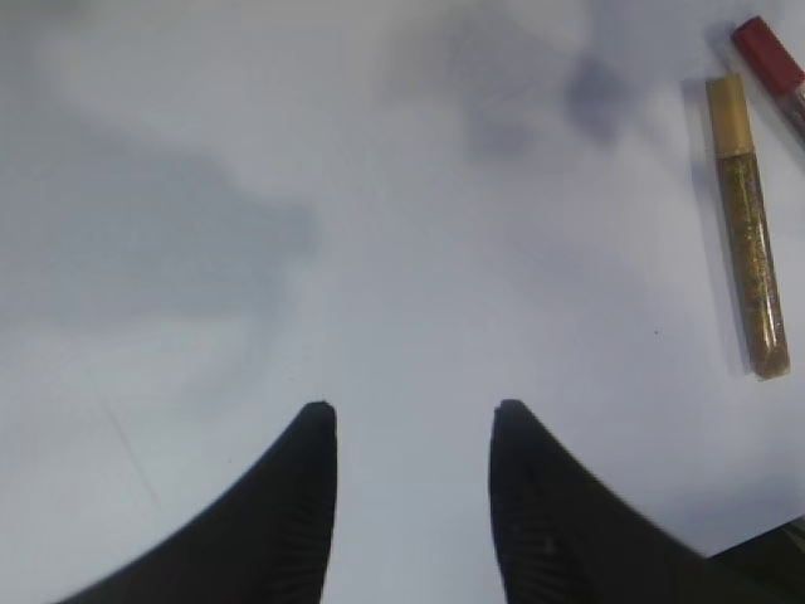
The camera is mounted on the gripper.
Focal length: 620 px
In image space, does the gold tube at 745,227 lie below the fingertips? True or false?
false
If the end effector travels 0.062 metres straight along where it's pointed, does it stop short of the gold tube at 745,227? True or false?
true
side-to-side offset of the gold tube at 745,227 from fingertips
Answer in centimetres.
right: 13.9 centimetres
